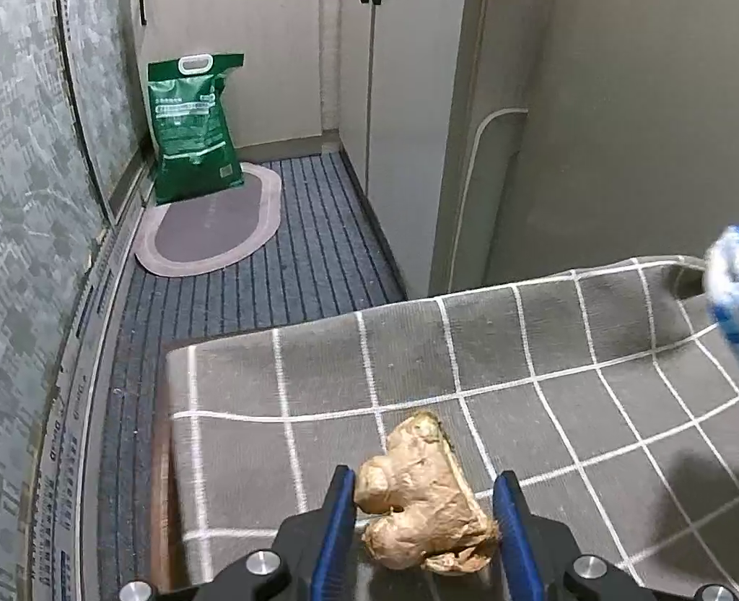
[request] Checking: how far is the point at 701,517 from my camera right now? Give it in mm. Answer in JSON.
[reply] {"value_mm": 115}
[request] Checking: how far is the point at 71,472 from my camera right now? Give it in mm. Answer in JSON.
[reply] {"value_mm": 520}
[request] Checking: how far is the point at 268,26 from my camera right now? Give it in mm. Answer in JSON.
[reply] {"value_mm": 1073}
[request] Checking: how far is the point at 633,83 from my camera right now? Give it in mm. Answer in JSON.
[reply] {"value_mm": 275}
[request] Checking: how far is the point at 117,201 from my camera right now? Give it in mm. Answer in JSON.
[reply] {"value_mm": 984}
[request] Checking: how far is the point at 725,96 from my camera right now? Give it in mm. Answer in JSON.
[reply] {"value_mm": 191}
